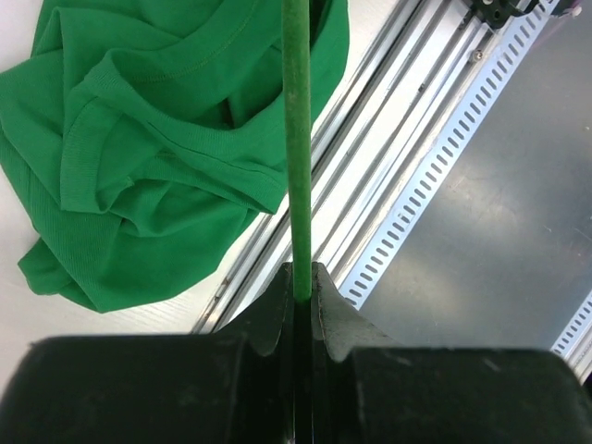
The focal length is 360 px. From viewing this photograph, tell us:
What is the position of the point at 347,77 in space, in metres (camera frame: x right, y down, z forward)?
(0.044, -0.138, 0.343)

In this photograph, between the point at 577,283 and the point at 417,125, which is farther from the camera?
the point at 577,283

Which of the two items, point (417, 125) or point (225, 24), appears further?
point (417, 125)

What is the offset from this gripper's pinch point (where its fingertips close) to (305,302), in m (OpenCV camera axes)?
(0.000, 0.003, -0.050)

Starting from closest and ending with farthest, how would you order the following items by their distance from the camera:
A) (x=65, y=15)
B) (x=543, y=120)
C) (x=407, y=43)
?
(x=65, y=15) < (x=407, y=43) < (x=543, y=120)

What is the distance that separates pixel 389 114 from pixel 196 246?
0.230m

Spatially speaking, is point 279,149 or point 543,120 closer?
point 279,149

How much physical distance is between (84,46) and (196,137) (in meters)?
0.095

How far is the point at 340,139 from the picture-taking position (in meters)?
0.357

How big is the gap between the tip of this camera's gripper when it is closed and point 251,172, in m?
0.162

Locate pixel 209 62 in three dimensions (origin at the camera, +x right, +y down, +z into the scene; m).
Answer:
(-0.068, -0.120, 0.269)

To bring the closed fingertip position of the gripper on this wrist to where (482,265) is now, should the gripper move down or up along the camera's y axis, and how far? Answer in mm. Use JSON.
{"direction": "down", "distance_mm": 35}

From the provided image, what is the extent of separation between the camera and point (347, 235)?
38.6 centimetres

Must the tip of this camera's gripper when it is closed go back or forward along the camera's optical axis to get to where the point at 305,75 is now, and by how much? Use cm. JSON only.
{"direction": "back", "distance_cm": 7.1}

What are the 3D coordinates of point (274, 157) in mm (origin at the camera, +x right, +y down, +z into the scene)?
(-22, -54, 300)

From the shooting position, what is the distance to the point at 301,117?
0.082m

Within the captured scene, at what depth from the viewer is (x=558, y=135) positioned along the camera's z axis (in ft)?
1.442

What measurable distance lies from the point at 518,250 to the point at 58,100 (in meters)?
0.520

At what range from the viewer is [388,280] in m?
0.418

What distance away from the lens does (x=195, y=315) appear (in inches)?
14.06

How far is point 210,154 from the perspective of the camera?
27.1cm

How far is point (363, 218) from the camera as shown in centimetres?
38.7

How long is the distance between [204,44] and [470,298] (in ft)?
1.378

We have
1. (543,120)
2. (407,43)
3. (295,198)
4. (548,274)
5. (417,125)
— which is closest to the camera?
(295,198)

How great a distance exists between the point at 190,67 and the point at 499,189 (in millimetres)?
371

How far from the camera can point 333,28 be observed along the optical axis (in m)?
0.286

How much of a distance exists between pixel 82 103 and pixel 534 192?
493 mm
